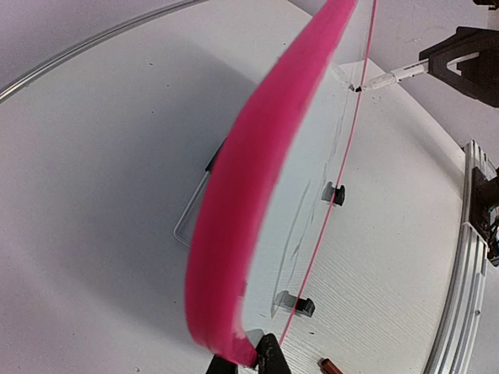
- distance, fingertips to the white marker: 21.8 cm.
